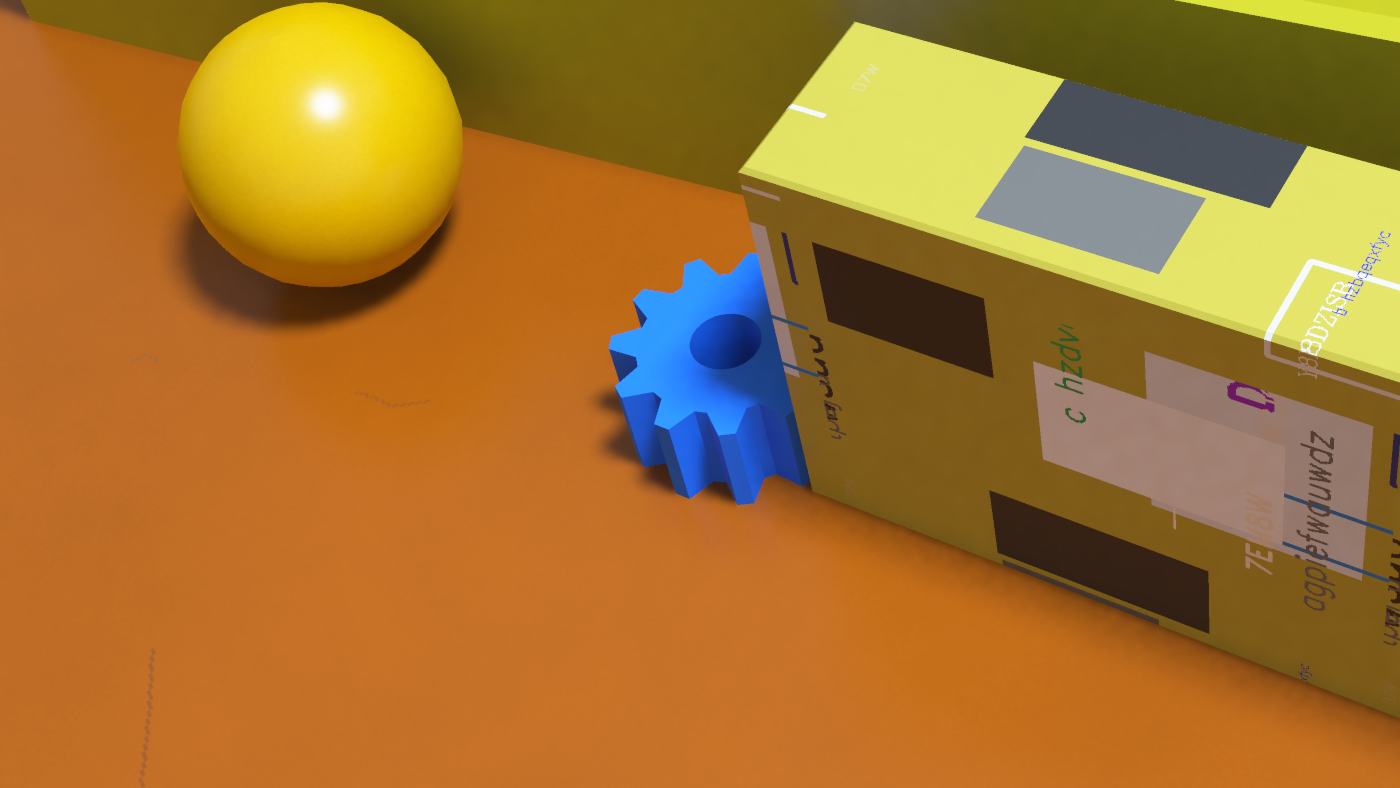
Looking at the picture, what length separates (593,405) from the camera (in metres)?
0.439

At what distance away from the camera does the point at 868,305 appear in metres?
0.360

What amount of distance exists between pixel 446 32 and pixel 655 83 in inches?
1.97

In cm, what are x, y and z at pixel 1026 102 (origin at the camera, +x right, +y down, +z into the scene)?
(5.0, -4.5, 35.0)

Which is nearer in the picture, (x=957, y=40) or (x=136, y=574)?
(x=957, y=40)

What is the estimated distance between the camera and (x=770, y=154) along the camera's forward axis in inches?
13.89

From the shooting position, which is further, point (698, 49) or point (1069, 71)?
point (698, 49)

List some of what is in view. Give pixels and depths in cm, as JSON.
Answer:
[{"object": "gear", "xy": [709, 384], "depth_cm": 41.0}]

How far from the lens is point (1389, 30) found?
0.359 metres

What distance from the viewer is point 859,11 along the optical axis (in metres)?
0.410

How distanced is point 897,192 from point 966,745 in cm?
9.6

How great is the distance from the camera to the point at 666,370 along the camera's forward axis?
41.3 centimetres

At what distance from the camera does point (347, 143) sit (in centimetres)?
43.1

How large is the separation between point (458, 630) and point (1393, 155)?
0.181 m

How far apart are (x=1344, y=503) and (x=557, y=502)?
0.153m

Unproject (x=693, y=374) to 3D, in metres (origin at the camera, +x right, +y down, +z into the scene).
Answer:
(-0.001, -0.004, 0.412)

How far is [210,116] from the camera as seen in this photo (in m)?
0.436

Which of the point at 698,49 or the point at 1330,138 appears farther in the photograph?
the point at 698,49
